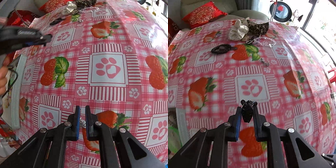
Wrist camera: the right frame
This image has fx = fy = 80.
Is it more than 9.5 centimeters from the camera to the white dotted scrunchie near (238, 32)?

yes

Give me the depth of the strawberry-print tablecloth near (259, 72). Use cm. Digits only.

20.2

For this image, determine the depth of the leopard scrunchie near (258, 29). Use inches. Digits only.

9.9

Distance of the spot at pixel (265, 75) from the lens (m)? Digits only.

0.201

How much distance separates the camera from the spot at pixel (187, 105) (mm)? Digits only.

145

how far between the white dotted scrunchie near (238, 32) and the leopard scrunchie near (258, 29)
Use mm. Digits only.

83

